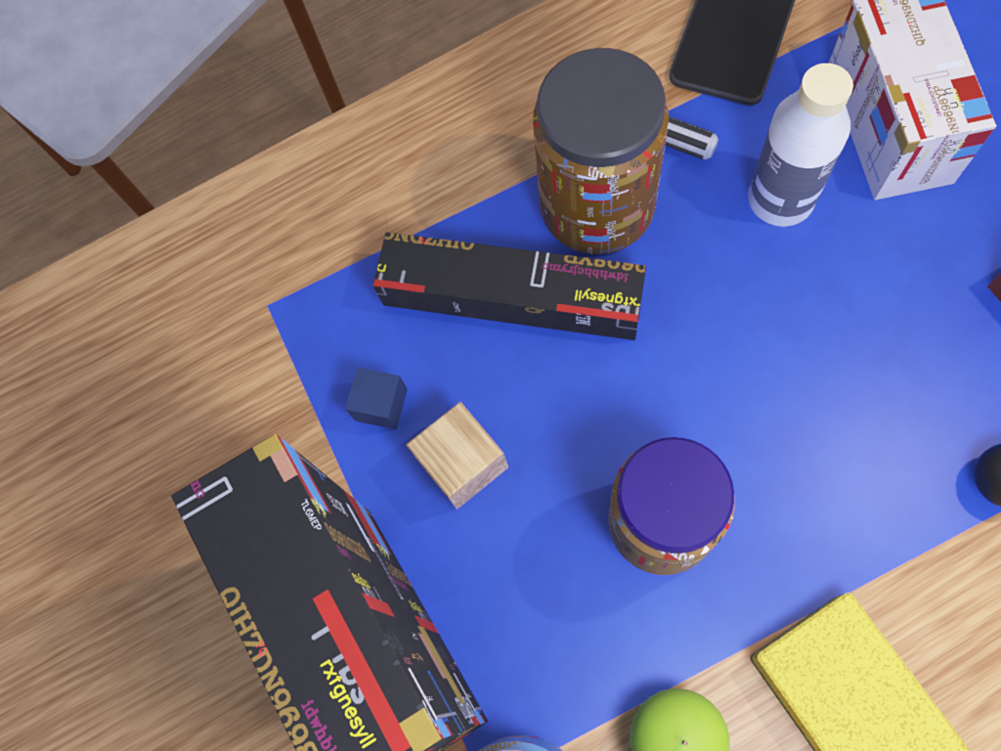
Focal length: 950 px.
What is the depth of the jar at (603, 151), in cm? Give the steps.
Physical size ≈ 8.2 cm
Endpoints: (536, 151), (664, 151)
Size in pixels = 664 − 536 = 128 px
Depth = focal length × physical size ÷ size in pixels = 950 × 8.2 ÷ 128 = 60.9 cm
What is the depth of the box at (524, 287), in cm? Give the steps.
Physical size ≈ 18.8 cm
Endpoints: (377, 267), (641, 303)
Size in pixels = √((641 − 377)² + (303 − 267)²) = 266 px
Depth = focal length × physical size ÷ size in pixels = 950 × 18.8 ÷ 266 = 67.1 cm
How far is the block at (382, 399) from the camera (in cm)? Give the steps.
Physical size ≈ 3.7 cm
Endpoints: (350, 391), (402, 405)
Size in pixels = √((402 − 350)² + (405 − 391)²) = 54 px
Depth = focal length × physical size ÷ size in pixels = 950 × 3.7 ÷ 54 = 65.1 cm
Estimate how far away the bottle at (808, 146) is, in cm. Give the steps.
Physical size ≈ 4.8 cm
Endpoints: (770, 128), (836, 160)
Size in pixels = √((836 − 770)² + (160 − 128)²) = 73 px
Depth = focal length × physical size ÷ size in pixels = 950 × 4.8 ÷ 73 = 62.5 cm
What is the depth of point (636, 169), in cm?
60.3
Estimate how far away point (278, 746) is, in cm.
62.4
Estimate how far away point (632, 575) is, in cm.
63.9
